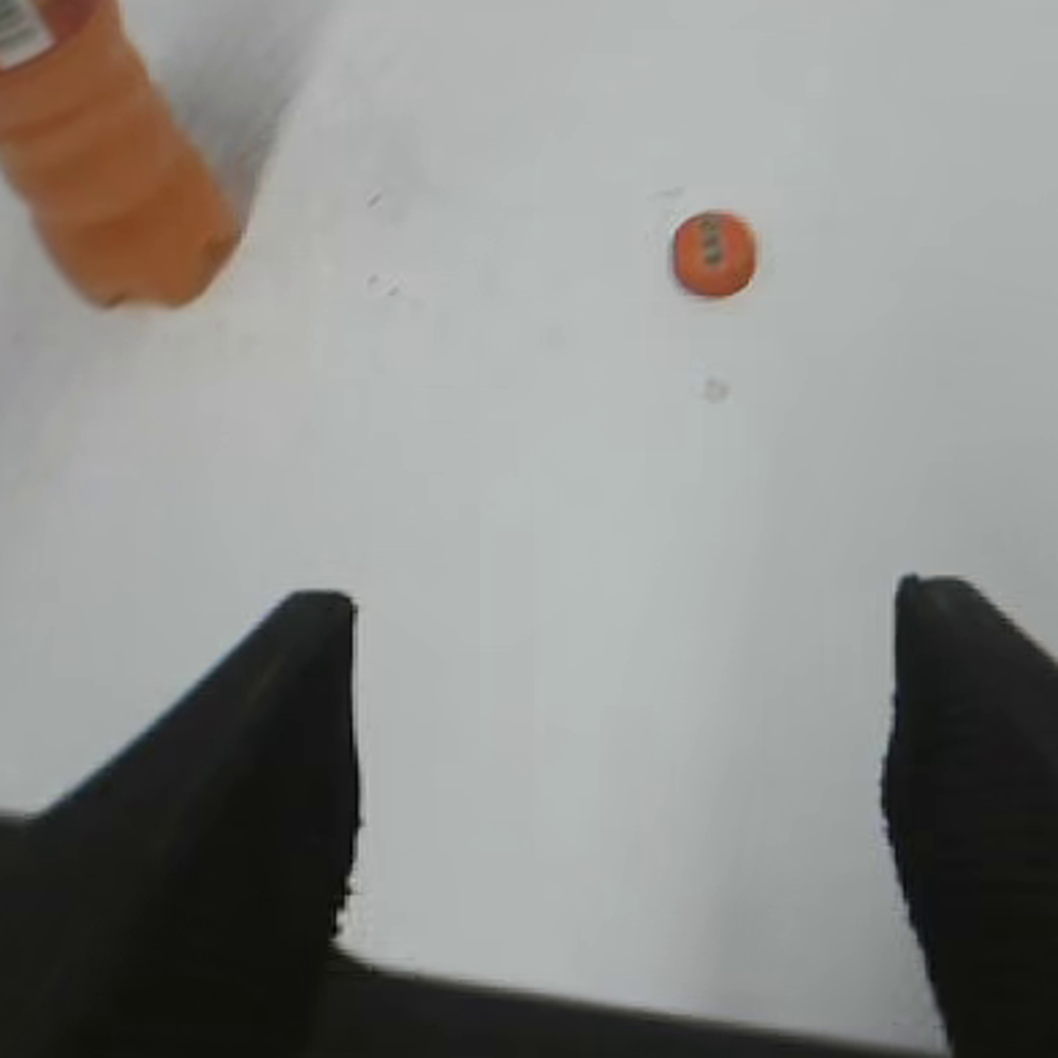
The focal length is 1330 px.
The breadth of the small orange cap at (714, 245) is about 2.8 cm.
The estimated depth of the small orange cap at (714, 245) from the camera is 45.8 cm.
